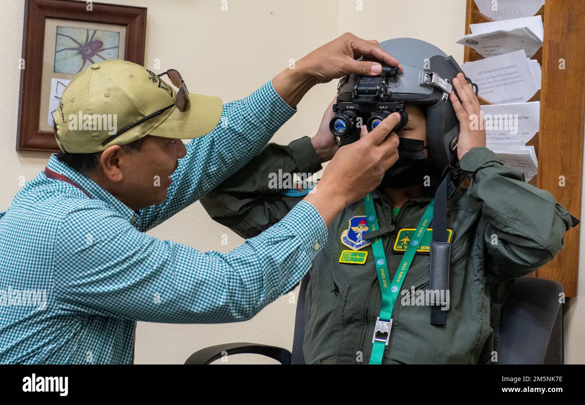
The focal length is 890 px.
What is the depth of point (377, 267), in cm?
167.1
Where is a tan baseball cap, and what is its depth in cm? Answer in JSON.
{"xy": [126, 107], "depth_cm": 148.1}
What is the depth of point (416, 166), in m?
1.675
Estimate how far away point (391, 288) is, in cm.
164.6
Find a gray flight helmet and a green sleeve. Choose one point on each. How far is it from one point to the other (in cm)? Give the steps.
Gray flight helmet: pixel (436, 105), depth ~ 165.3 cm
Green sleeve: pixel (514, 216), depth ~ 153.9 cm
Difference in the image plane ~ 23.7 cm
Depth difference = 165.3 - 153.9 = 11.4 cm
Straight-line distance = sqrt(difference in the image plane**2 + depth difference**2) = sqrt(23.7**2 + 11.4**2) = 26.3 cm
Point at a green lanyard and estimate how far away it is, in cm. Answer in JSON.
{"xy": [384, 276], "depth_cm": 165.8}
